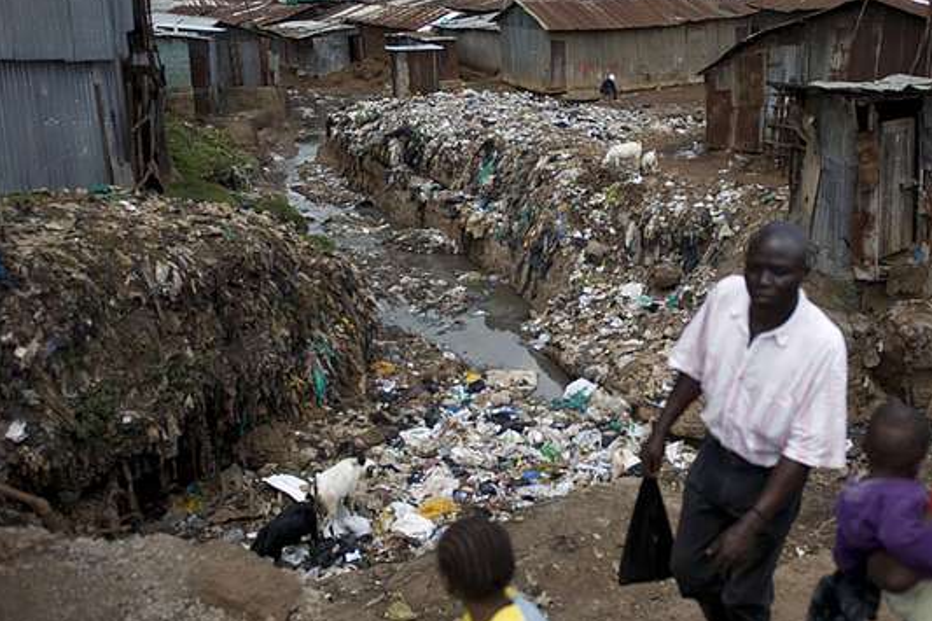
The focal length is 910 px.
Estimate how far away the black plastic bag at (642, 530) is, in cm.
318.0
